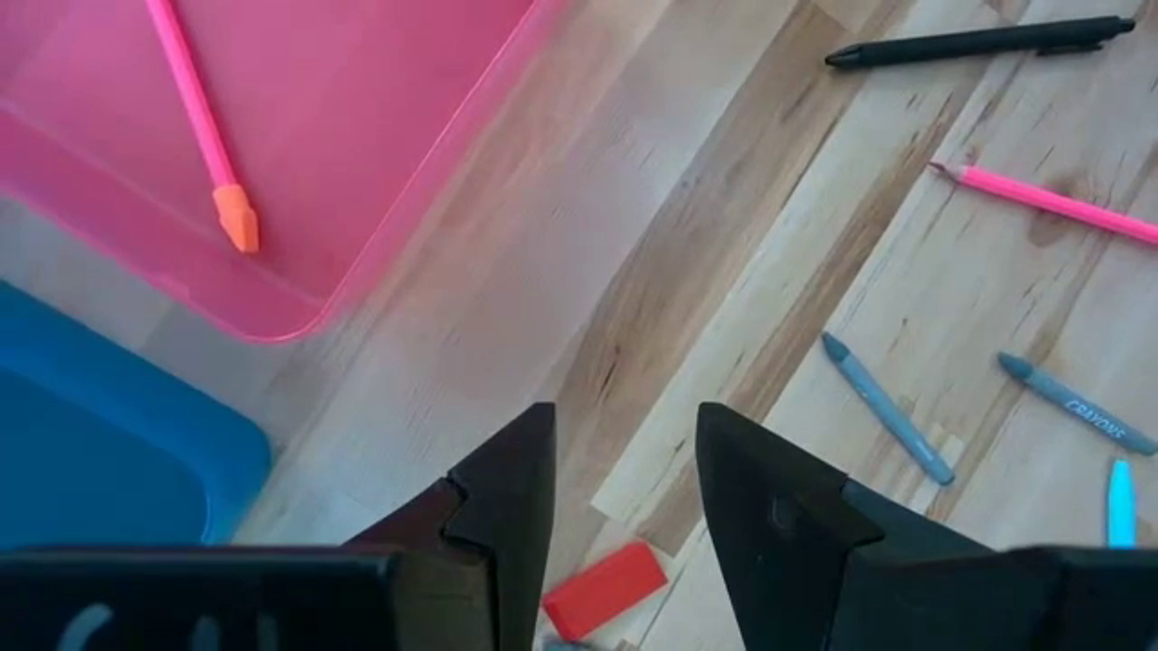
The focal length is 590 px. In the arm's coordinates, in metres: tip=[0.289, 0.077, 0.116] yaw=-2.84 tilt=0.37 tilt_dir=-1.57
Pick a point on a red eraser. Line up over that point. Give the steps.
Red eraser: at (607, 588)
Where the gripper would land: (572, 378)
Error right in the image ≈ 0.014 m
Error up in the image ≈ -0.087 m
Image right, in the arm's axes = (cos(yaw), sin(yaw)) = (cos(-2.84), sin(-2.84)) = (-0.955, -0.297)
Image up, in the arm's axes = (-sin(yaw), cos(yaw)) = (0.297, -0.955)
Move = error right × image right + error up × image up = 0.014 × (-0.955, -0.297) + (-0.087) × (0.297, -0.955) = (-0.039, 0.079) m
New position = tip + move = (0.289, 0.077) + (-0.039, 0.079) = (0.250, 0.156) m
Length of the move = √((-0.039)² + 0.079²) = 0.088 m
Lined up before moving (within 0.02 m)? 0.088 ≥ 0.02, so no
